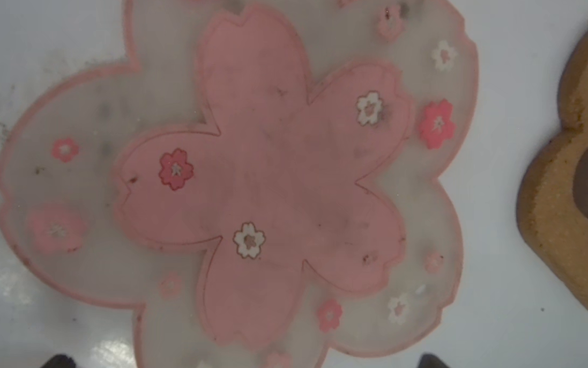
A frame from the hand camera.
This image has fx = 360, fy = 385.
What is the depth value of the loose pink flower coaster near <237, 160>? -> approx. 0.111 m
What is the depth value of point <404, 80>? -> approx. 0.128 m
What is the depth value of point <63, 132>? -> approx. 0.092 m
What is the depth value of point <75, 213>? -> approx. 0.096 m
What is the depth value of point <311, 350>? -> approx. 0.131 m
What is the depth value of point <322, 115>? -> approx. 0.119 m
